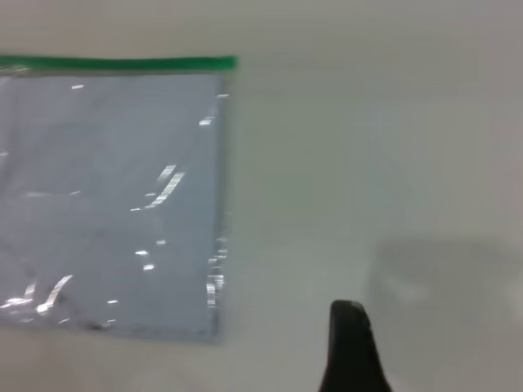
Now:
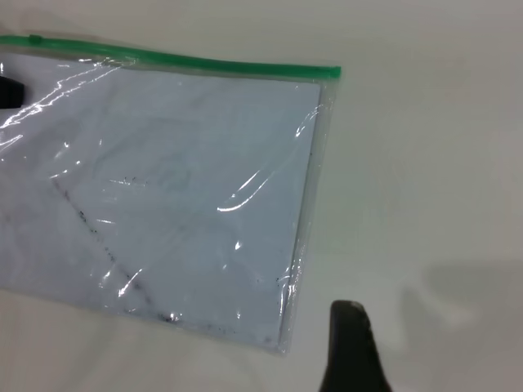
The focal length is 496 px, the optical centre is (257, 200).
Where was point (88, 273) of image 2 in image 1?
[8, 293]
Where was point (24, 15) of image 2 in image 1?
out of view
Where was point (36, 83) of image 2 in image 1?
out of view
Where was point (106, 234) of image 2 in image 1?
[21, 251]
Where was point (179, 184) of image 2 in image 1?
[91, 189]
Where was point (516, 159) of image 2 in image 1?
[408, 127]
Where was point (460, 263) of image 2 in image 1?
[369, 230]
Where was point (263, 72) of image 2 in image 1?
[162, 67]
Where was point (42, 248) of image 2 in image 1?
out of view
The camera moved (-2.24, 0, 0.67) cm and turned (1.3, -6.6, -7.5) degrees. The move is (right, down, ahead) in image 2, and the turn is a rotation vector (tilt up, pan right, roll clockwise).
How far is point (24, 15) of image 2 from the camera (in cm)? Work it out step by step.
In image 1: out of view, so can't triangulate
Estimated depth ≈ 50.4 cm
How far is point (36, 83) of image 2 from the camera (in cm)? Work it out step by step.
In image 1: out of view, so can't triangulate
Estimated depth ≈ 48.7 cm
